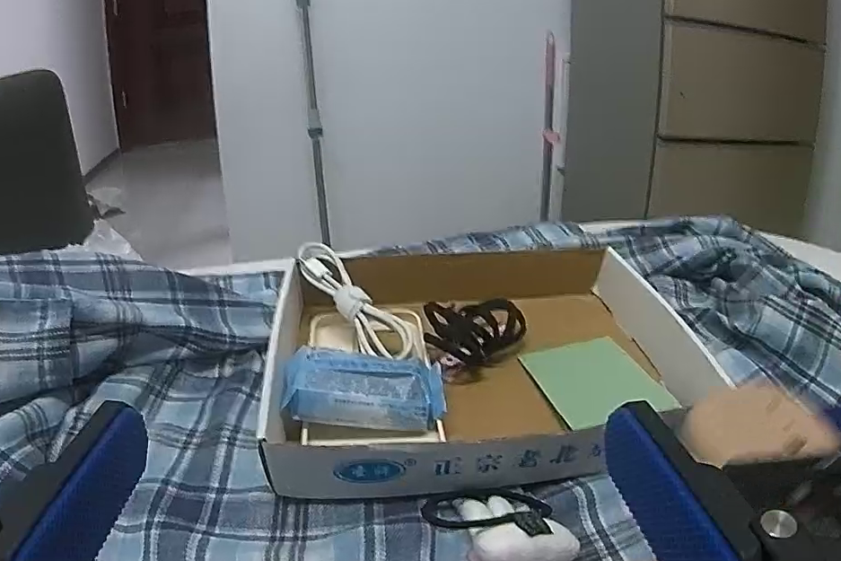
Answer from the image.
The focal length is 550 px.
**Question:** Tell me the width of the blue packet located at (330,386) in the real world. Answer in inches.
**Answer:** about 1.4 inches

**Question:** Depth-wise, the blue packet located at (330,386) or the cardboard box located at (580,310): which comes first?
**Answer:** the blue packet

